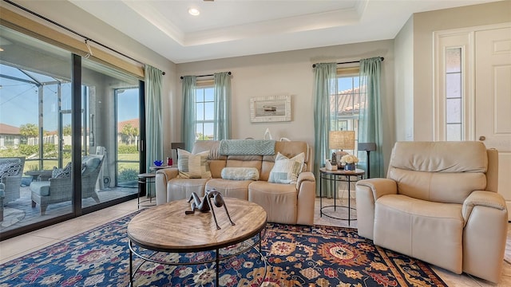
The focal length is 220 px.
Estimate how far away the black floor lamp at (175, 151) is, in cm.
404.3
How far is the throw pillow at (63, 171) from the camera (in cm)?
271.1
